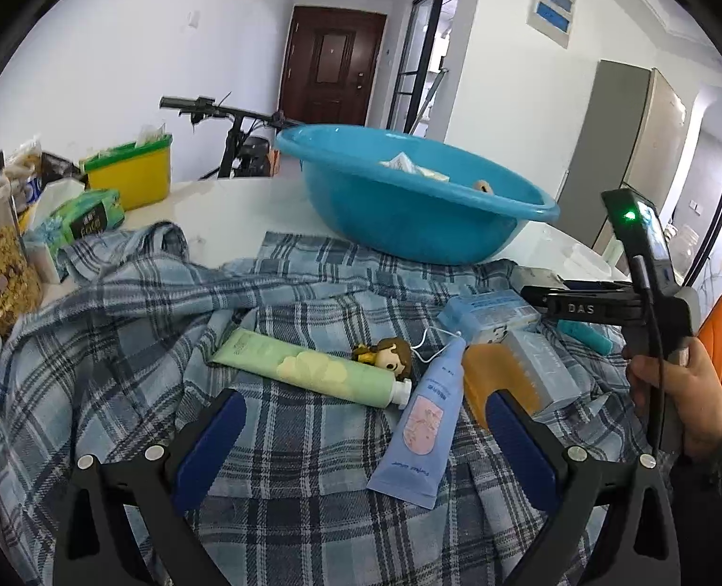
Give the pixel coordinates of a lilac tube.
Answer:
(427, 422)

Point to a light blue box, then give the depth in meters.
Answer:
[489, 313], 0.200 meters

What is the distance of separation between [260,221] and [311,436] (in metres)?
0.252

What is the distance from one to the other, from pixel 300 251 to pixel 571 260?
45.3 centimetres

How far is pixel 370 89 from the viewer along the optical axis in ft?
10.762

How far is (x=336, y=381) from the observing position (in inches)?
5.80

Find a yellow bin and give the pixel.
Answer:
(129, 173)

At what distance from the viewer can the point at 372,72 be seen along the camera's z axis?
3103mm

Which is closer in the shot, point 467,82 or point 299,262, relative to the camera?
point 299,262

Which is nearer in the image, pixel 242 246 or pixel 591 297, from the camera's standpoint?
pixel 591 297

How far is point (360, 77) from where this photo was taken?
10.293 feet

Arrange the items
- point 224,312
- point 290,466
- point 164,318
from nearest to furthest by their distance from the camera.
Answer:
1. point 290,466
2. point 164,318
3. point 224,312

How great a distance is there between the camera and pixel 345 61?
116.70 inches

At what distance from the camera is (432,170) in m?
0.449

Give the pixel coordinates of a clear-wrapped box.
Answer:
(541,366)

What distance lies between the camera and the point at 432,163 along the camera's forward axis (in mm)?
447

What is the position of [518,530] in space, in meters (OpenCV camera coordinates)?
(0.082, 0.121, 0.094)

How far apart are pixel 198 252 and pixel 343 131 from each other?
28.9 cm

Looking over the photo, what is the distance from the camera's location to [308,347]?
0.173 metres

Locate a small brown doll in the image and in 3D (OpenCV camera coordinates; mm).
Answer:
(390, 357), at (17, 36, 160)

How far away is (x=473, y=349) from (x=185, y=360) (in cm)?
17.7

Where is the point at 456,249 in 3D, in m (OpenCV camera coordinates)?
(0.087, -0.041, 0.255)

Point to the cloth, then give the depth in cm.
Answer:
(296, 460), 12.2 cm
